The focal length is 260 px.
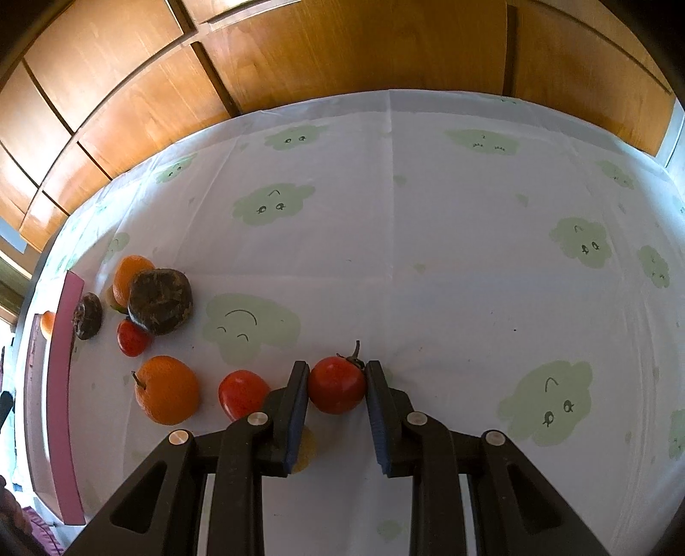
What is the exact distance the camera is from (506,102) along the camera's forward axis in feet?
0.653

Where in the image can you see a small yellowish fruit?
(305, 449)

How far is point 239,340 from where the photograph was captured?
14.3 cm

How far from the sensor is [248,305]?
5.96 inches

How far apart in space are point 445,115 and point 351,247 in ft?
0.609

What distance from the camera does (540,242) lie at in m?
0.128

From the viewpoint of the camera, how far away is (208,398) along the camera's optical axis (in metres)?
0.130

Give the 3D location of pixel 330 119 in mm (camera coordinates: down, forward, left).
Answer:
(-183, 223, 7)

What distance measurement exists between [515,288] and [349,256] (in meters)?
0.098

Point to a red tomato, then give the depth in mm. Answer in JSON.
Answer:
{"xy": [336, 385], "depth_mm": 106}

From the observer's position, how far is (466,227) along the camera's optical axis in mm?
143

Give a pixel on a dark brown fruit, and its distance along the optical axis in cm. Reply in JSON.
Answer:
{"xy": [160, 301], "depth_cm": 13.6}

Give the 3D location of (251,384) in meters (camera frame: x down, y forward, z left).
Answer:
(0.039, 0.112, 0.039)

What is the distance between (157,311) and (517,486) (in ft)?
0.617

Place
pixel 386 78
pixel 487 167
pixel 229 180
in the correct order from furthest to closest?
pixel 386 78
pixel 229 180
pixel 487 167

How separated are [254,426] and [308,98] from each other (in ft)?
1.195

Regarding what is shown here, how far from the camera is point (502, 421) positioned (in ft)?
0.318

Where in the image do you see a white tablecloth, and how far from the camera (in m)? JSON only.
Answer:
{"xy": [428, 235], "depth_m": 0.146}

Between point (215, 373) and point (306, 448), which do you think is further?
point (215, 373)

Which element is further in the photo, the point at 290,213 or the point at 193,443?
the point at 290,213

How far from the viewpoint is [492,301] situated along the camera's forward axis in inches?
4.82

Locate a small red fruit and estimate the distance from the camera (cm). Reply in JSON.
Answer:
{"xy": [133, 338], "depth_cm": 13.8}
